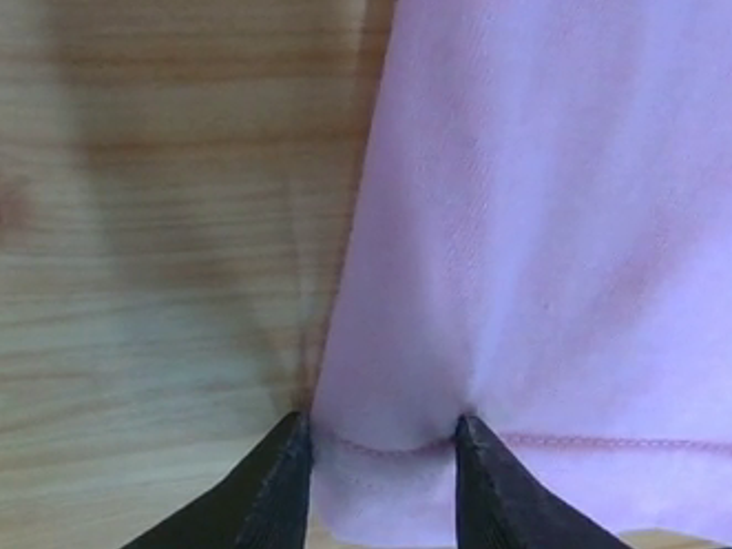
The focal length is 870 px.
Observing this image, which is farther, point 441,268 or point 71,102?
point 441,268

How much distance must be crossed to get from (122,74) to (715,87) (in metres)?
0.077

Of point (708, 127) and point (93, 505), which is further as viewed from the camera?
point (93, 505)

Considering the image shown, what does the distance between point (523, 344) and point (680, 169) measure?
3.7cm

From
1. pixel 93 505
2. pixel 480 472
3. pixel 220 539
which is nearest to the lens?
pixel 220 539

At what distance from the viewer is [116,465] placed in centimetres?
14.6

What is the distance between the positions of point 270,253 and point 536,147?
0.131ft

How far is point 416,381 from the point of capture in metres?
0.139

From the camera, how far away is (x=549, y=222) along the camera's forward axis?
0.126 m

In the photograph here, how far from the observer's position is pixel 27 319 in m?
0.125

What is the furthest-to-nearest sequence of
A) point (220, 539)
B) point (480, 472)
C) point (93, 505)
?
point (93, 505)
point (480, 472)
point (220, 539)

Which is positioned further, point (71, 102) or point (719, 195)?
point (719, 195)

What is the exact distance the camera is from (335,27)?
0.344ft

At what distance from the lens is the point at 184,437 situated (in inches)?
5.69

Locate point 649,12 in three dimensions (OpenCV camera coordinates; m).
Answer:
(0.035, -0.033, 0.109)

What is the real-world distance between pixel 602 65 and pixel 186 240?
60 mm

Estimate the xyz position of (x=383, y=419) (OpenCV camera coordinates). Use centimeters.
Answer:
(0.3, 2.4, 14.4)

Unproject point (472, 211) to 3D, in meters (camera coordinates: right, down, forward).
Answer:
(0.015, -0.009, 0.121)

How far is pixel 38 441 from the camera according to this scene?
5.52 inches

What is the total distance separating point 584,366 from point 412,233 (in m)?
0.044

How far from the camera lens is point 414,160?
11.5 cm

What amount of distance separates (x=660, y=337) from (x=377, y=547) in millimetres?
67

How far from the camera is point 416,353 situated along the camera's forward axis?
0.135 m
